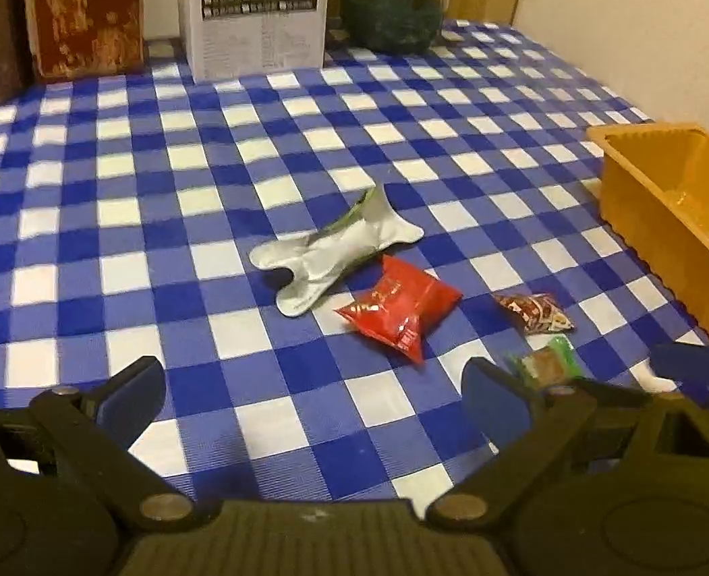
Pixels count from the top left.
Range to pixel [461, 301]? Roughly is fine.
11 inches.
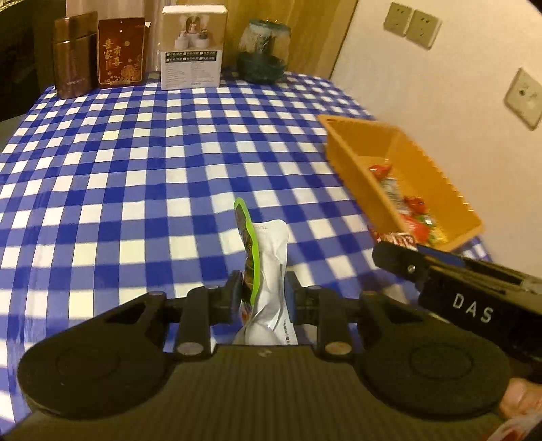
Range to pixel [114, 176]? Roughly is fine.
11 inches.
